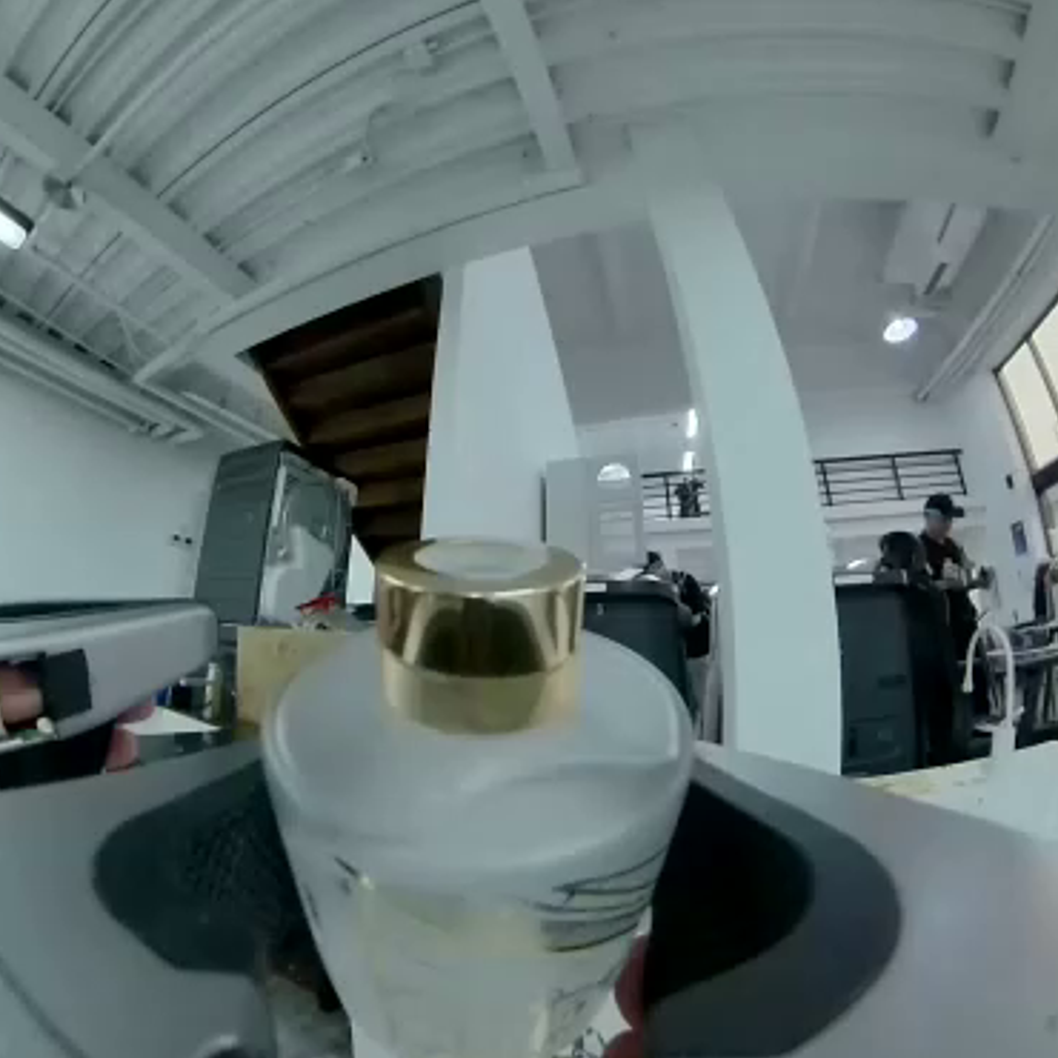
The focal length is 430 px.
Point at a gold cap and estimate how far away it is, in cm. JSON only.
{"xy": [473, 619], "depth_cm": 5.5}
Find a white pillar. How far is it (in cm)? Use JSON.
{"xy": [779, 619], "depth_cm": 75.4}
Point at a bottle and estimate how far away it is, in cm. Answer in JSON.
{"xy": [478, 773], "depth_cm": 5.4}
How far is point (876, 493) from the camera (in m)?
4.73
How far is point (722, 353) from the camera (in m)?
0.93
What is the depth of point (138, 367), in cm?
242.6
